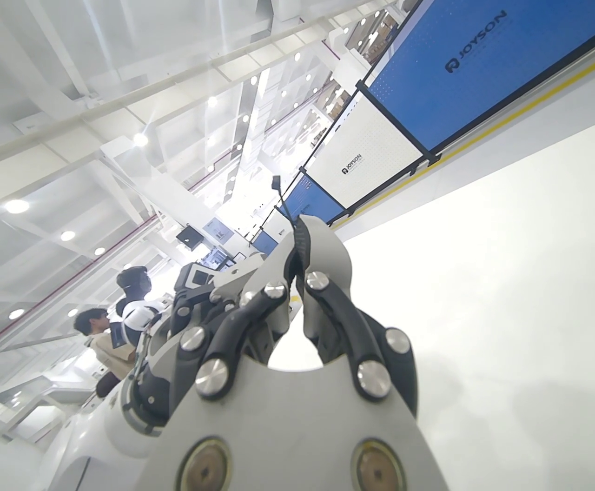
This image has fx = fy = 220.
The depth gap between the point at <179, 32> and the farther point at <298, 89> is 3.0 metres.
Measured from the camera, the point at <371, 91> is 2.1 metres away.
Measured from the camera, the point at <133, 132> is 5.0 metres away.
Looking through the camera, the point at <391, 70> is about 1.9 metres away.
